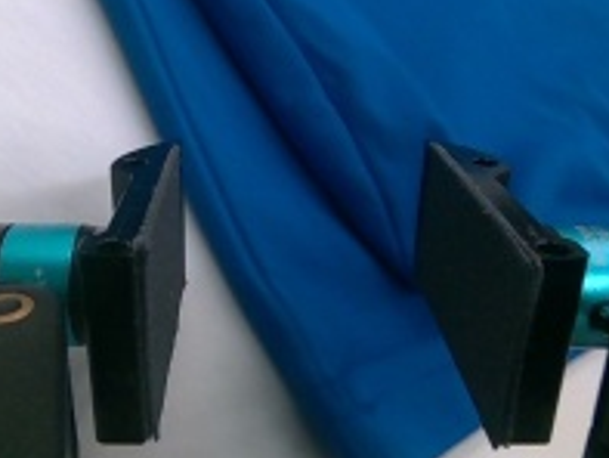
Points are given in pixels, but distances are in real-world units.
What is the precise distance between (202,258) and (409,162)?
0.06m

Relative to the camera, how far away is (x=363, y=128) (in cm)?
14.4

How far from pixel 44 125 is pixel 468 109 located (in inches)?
4.23

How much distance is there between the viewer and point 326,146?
5.21 inches

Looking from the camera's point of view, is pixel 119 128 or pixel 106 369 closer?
pixel 106 369

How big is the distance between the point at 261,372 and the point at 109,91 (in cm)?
5.8

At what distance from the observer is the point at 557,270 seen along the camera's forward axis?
0.251 ft

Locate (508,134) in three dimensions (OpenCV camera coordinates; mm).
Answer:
(53, -25, 180)

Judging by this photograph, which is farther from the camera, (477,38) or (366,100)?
(477,38)

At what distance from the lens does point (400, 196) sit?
0.14 m

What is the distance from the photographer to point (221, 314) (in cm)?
10.9

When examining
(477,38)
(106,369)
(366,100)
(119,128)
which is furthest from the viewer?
(477,38)

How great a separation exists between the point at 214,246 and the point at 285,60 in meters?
0.04

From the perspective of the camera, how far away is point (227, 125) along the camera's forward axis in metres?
0.12

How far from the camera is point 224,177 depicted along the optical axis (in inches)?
4.59

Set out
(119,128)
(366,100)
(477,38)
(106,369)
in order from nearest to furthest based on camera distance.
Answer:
(106,369) < (119,128) < (366,100) < (477,38)

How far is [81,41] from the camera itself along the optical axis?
4.83 inches

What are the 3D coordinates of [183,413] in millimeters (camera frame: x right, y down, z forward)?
(-21, 31, 114)

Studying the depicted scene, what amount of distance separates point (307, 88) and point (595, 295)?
0.07 m

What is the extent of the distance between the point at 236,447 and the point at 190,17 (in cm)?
8.2

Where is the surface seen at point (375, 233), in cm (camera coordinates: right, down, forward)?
(1.4, 0.1, 13.3)

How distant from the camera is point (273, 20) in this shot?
0.14 m
